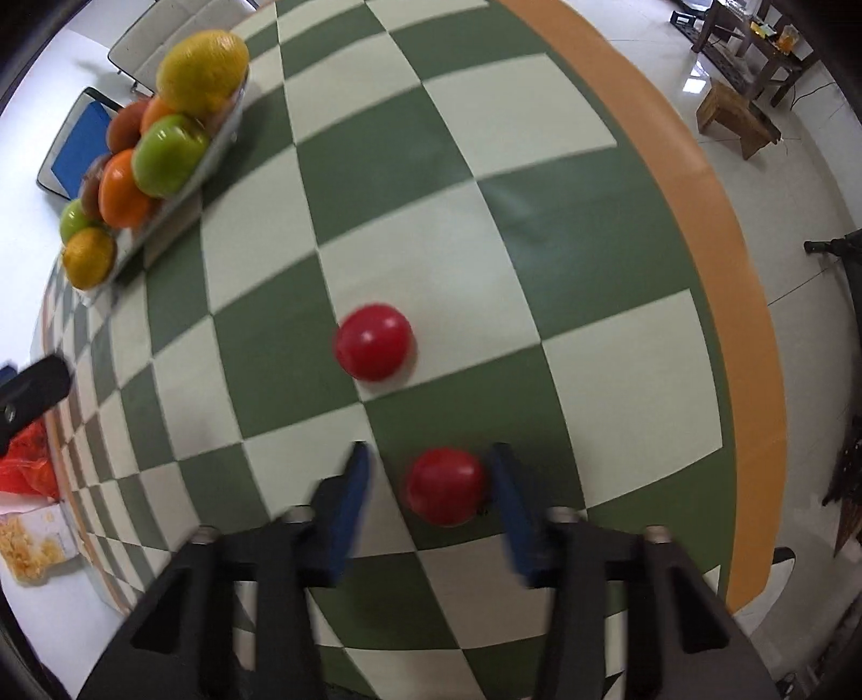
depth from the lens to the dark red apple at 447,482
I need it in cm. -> 11.8cm
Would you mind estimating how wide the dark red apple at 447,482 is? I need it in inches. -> 1.2in
